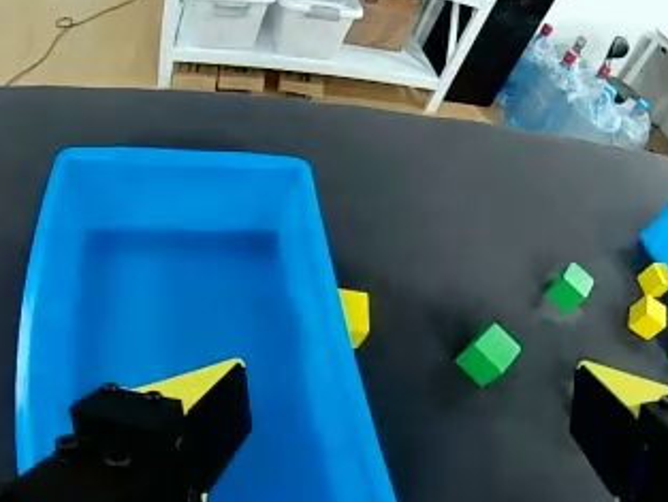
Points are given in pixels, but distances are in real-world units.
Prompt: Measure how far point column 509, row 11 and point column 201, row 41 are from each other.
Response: Estimated: 1.22 meters.

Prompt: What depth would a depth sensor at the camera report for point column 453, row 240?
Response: Depth: 0.39 meters.

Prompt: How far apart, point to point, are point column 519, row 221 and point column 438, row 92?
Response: 1.49 meters or so.

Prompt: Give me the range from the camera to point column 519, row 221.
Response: 0.44 meters, roughly.

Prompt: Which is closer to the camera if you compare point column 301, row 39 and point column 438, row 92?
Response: Point column 301, row 39 is nearer.

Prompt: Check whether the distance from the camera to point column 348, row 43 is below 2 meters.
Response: yes

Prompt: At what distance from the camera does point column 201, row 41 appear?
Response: 1.40 meters.

